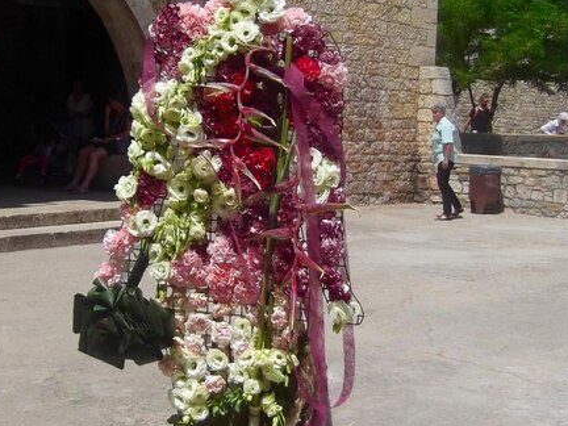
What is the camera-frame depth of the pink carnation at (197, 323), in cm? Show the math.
Opposite edges: (185, 323), (210, 323)
True size parallel to the image plane ~ 7.1 cm
Apparent size = 210 - 185 = 25 px
Focal length ~ 1130 px
Distance from the camera = focal length * true size / apparent size = 1130 * 7.1 / 25 = 320.9 cm
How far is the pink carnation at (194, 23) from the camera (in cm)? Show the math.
Opposite edges: (191, 2), (191, 40)
True size parallel to the image plane ~ 10.8 cm
Apparent size = 40 - 2 = 38 px
Distance from the camera = focal length * true size / apparent size = 1130 * 10.8 / 38 = 321.2 cm
